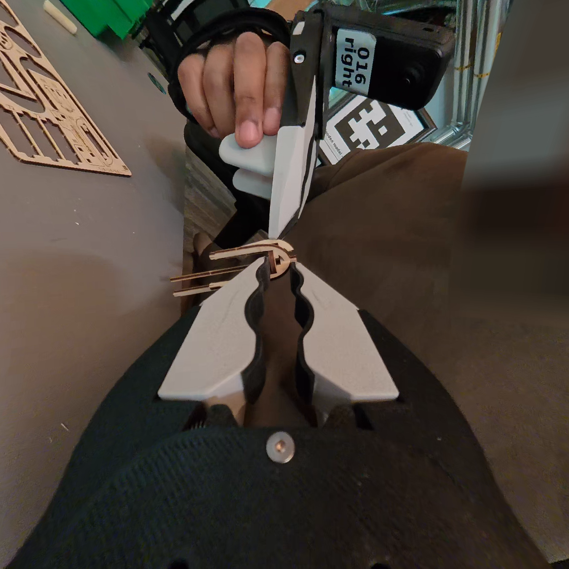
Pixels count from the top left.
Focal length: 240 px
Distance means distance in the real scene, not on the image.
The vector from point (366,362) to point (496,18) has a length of 2.984 meters.
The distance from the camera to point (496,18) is 1.735 meters.
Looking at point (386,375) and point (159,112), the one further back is point (159,112).
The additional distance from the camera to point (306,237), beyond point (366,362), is 0.211 meters.
